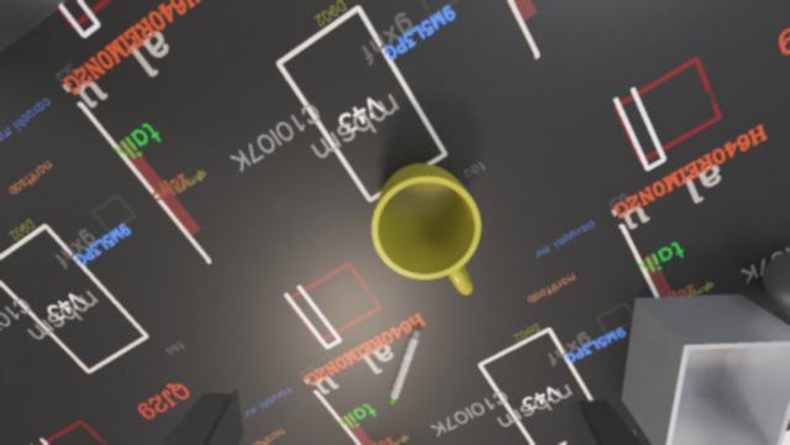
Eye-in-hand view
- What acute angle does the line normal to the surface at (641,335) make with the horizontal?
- about 0 degrees
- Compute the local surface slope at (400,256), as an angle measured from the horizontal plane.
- about 88 degrees
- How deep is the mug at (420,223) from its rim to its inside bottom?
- about 6.6 centimeters
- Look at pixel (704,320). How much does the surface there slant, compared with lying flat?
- about 90 degrees
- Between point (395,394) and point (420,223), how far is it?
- about 16.5 centimeters
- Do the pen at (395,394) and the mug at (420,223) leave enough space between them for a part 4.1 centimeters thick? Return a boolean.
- true
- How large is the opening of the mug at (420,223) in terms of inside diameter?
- about 6.5 centimeters
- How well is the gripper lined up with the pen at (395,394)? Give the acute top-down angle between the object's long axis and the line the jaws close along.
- about 74 degrees
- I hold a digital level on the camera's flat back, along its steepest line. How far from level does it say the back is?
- about 19 degrees
